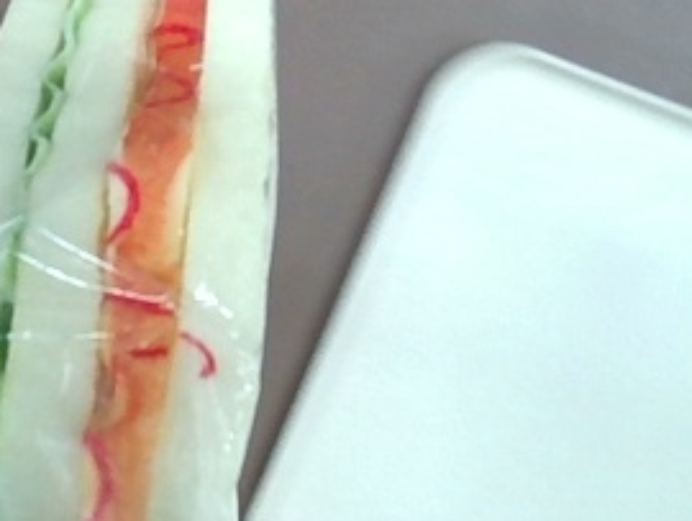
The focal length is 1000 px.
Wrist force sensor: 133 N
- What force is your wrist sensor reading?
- 133 N
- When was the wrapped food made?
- I can't tell from the photo when it was made.
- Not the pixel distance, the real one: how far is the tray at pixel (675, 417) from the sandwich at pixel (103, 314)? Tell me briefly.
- That's roughly 14.6 inches.
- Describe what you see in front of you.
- A sandwich in clear plastic wrap is on the left, with orange and green fillings showing between slices of white bread. On the right is a plain white object with a rounded corner. Both are on a grey-brown surface.
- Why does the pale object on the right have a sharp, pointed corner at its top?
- It doesn't; the corner at its top is rounded.
